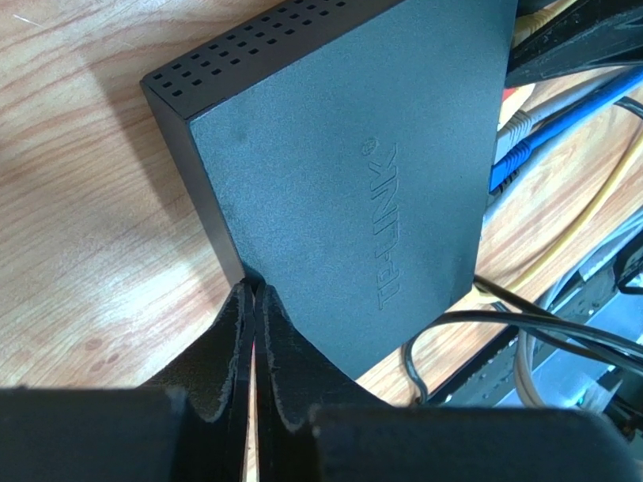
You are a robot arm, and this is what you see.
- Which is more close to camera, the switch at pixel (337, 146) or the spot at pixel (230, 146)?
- the spot at pixel (230, 146)
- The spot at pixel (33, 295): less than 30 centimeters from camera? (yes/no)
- yes
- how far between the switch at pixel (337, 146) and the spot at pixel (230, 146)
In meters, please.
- ~0.033 meters
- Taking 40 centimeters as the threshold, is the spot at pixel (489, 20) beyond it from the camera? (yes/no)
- no
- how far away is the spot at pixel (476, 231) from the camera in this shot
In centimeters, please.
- ~21.8 centimeters
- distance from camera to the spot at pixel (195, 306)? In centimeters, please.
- ~17.3 centimeters
